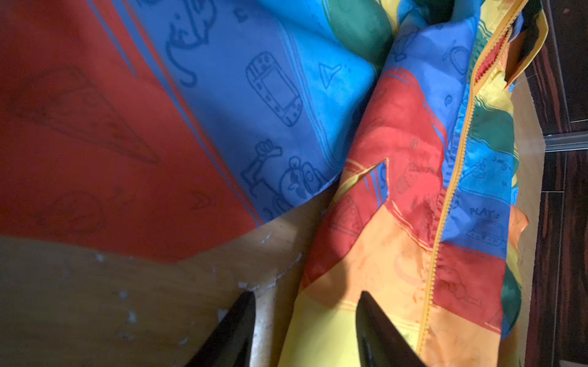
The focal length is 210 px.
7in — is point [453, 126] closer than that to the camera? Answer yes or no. yes
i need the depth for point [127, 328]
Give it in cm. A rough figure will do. It's 7cm away.
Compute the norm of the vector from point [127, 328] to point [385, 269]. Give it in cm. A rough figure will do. Roughly 13cm.
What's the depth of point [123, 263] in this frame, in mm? That's 73mm.
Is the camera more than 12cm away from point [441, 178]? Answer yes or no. yes
